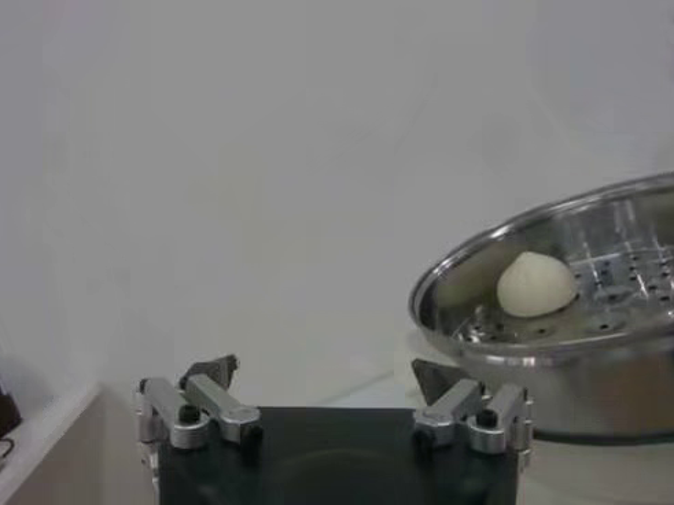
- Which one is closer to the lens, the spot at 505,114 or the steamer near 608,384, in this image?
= steamer near 608,384
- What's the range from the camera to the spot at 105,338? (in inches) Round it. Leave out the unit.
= 28
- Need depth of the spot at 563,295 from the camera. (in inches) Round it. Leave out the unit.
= 18
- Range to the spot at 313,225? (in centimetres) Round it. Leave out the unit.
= 71
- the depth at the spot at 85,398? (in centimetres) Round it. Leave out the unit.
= 69
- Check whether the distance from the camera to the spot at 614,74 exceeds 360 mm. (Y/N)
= Y
